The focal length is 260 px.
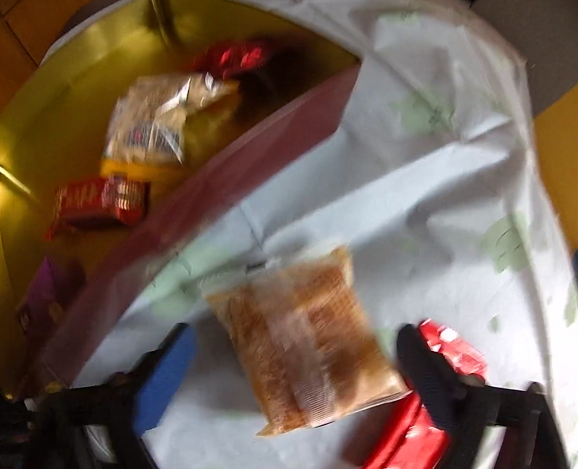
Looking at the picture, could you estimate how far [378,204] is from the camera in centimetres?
13.7

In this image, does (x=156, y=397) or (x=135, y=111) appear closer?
(x=156, y=397)

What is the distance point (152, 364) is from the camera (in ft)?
0.23

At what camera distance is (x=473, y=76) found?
0.19m

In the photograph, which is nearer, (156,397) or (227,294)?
(156,397)

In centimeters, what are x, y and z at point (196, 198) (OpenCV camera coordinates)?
(-3.3, -1.3, 8.7)

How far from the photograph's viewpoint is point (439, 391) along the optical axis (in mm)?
59

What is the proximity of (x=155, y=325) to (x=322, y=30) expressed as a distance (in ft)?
0.89

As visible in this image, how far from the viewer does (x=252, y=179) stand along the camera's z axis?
0.371 ft

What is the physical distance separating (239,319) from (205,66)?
0.470 feet

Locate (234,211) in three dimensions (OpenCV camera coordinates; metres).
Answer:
(-0.028, -0.012, 0.130)

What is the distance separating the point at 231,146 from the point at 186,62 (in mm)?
157

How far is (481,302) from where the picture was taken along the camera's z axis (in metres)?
0.13

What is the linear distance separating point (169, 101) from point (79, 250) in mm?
105

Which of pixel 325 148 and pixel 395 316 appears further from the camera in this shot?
pixel 325 148

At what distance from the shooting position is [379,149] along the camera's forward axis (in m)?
0.15

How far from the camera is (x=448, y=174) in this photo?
0.478 feet

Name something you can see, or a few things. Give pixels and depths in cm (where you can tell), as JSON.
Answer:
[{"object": "red packet", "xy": [410, 432], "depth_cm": 9.6}, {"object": "clear-wrapped brown cake", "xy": [305, 340]}]
